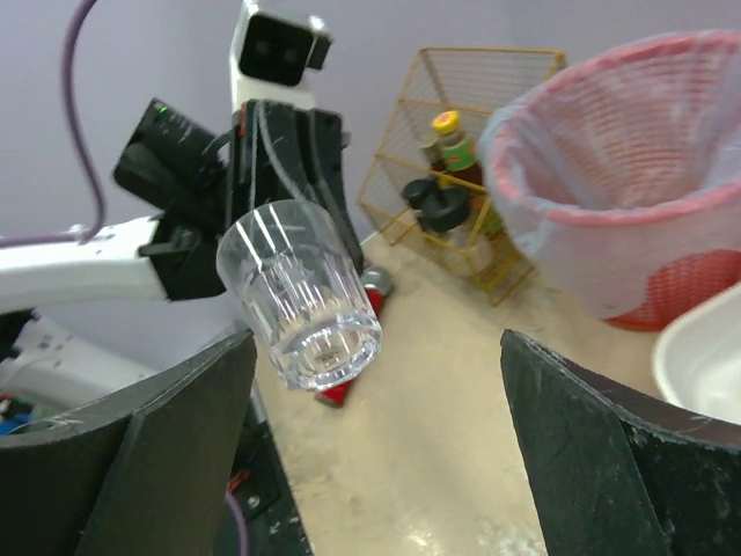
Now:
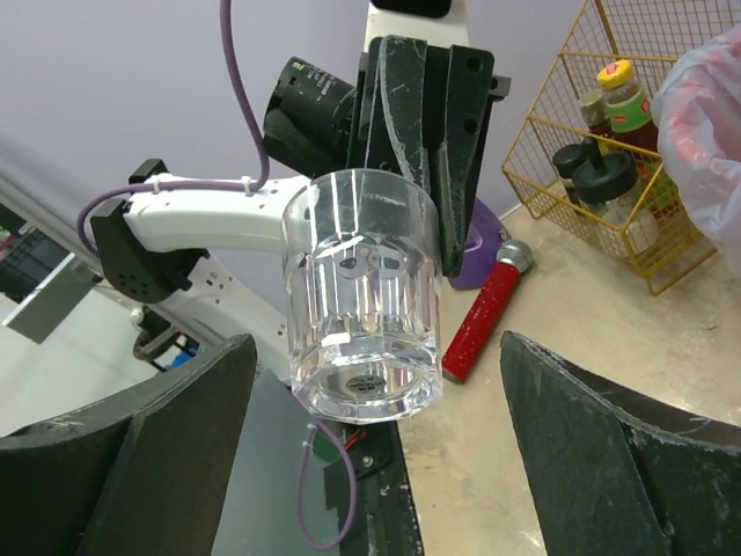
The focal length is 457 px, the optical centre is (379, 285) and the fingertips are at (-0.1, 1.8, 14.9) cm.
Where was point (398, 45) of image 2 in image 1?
[273, 107]
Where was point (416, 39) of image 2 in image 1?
[286, 103]
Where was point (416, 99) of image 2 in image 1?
[294, 147]
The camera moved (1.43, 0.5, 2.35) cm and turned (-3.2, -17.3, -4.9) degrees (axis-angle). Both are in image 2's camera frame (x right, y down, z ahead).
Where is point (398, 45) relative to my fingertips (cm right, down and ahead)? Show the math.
Same point in image 1: (273, 107)
Lens distortion: small
Corrected for the turn = (273, 107) rotated by (3.2, 17.3, 4.9) degrees = (429, 78)
Parallax in y = 78 − 45 = 33 px
Pixels from centre = 78 − 285 = -207 px
Depth = (focal length × move down − pixels from centre × move ahead) / parallax = (457 × 0.5 − (-207) × 2.35) / 33 = (228.5 − (-486.45)) / 33 = 714.95 / 33 = 21.7 cm
Right of the camera = (x − centre x) × depth / focal length = (398 − 379) × 21.7 / 457 = 0.9 cm
Down from the camera = (y − centre y) × depth / focal length = (45 − 285) × 21.7 / 457 = -11.4 cm
Offset = (right, down, depth) − fingertips = (0.9, -11.4, 21.7) − (-0.1, 1.8, 14.9) = (1.0, -13.2, 6.8) cm
Between the fingers? no
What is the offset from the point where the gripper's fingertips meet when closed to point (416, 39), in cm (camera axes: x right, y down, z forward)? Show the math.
Same point in image 1: (286, 103)
Lens distortion: small
Corrected for the turn = (286, 103) rotated by (3.2, 17.3, 4.9) degrees = (442, 73)
Parallax in y = 73 − 39 = 34 px
Pixels from centre = 73 − 285 = -212 px
Depth = (focal length × move down − pixels from centre × move ahead) / parallax = (457 × 0.5 − (-212) × 2.35) / 34 = (228.5 − (-498.2)) / 34 = 726.7 / 34 = 21.4 cm
Right of the camera = (x − centre x) × depth / focal length = (416 − 379) × 21.4 / 457 = 1.7 cm
Down from the camera = (y − centre y) × depth / focal length = (39 − 285) × 21.4 / 457 = -11.5 cm
Offset = (right, down, depth) − fingertips = (1.7, -11.5, 21.4) − (-0.1, 1.8, 14.9) = (1.8, -13.3, 6.5) cm
Between the fingers? no
